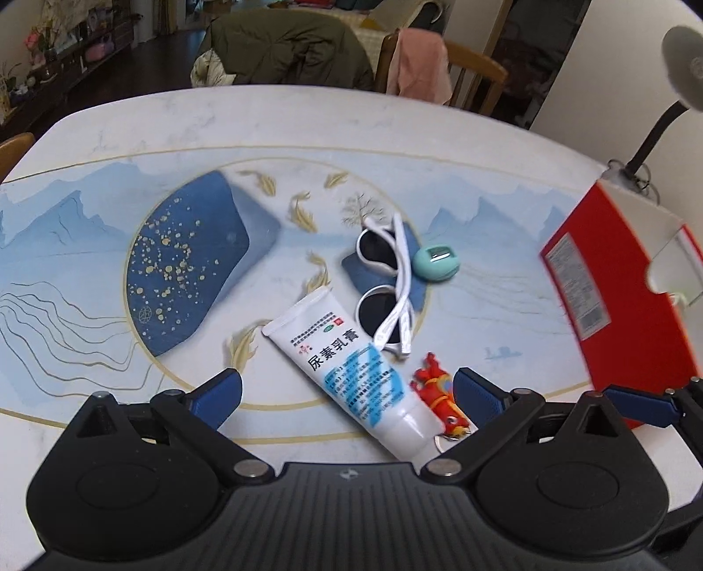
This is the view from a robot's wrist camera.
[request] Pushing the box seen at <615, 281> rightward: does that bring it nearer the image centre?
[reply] no
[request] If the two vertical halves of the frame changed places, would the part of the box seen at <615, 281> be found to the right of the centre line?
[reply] no
